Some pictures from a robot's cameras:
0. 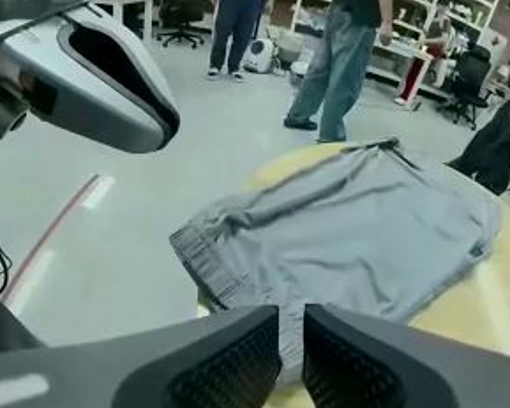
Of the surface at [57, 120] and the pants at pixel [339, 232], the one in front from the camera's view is the surface at [57, 120].
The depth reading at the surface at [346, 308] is 22.9 cm.
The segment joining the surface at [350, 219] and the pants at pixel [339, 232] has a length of 3.0 cm.
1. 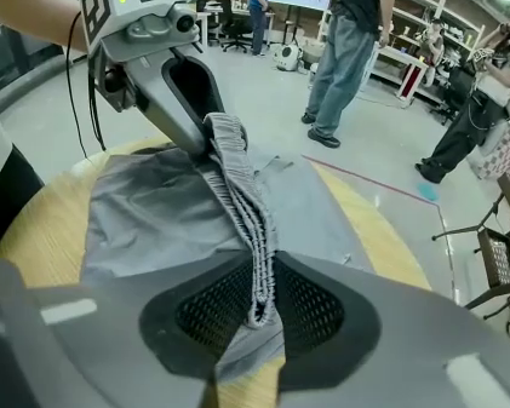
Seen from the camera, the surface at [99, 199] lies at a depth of 19.0 cm.
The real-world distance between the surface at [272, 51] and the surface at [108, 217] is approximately 403.1 cm.
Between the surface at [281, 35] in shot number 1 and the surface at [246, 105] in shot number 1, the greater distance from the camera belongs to the surface at [281, 35] in shot number 1.
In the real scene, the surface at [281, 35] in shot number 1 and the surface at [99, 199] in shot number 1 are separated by 460.1 cm, point to point.
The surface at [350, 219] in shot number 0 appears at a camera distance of 31.8 cm.
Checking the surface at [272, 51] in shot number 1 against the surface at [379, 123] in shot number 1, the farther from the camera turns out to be the surface at [272, 51] in shot number 1.
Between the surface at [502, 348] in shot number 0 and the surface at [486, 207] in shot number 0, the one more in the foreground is the surface at [502, 348] in shot number 0.
